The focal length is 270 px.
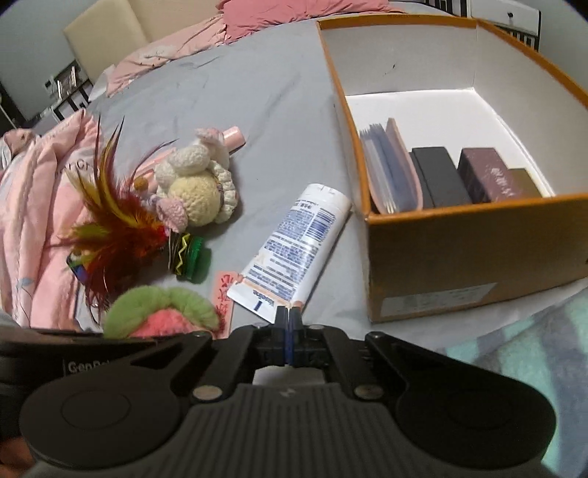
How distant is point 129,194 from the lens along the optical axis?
0.206m

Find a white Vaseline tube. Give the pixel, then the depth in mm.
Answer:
(290, 235), 190 mm

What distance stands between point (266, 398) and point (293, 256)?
0.429 feet

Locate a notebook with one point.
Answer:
(390, 169)

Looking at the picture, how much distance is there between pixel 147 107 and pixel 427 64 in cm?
56.7

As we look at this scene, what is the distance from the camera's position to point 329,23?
217 millimetres

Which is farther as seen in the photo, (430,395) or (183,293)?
(183,293)

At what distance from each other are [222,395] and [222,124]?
1.183ft

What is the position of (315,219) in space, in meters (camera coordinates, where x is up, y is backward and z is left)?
(0.022, -0.195, -0.019)

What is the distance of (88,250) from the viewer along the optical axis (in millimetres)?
184

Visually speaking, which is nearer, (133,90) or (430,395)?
(430,395)

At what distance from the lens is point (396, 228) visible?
0.261 ft

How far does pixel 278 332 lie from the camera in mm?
100

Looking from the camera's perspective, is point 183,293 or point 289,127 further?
point 289,127

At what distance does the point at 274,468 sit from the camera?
3.6 cm

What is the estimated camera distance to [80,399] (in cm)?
4.4

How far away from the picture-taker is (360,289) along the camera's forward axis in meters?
0.175

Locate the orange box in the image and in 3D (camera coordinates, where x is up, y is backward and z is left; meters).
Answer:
(459,265), at (-0.006, -0.098, -0.071)

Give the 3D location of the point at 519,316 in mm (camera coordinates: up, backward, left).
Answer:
(-43, -129, -153)

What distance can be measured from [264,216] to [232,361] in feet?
0.557
